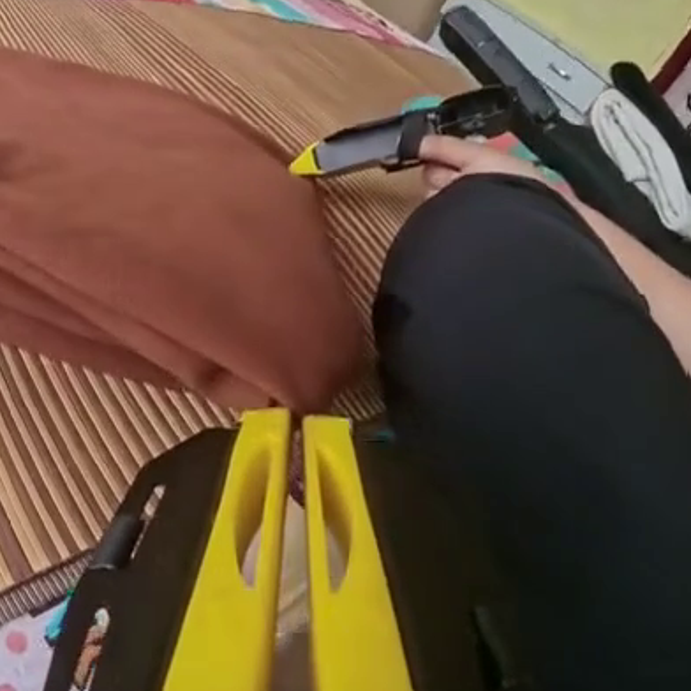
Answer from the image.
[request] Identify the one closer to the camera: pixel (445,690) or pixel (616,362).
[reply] pixel (445,690)
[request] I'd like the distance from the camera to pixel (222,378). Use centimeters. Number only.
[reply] 28.8
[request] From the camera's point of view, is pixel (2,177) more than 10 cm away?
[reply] yes
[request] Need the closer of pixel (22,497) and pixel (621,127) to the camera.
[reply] pixel (22,497)
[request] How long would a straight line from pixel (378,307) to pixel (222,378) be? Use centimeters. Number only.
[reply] 13.4
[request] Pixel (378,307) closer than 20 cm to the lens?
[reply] no
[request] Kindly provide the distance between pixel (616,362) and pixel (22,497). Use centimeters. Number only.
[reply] 33.8
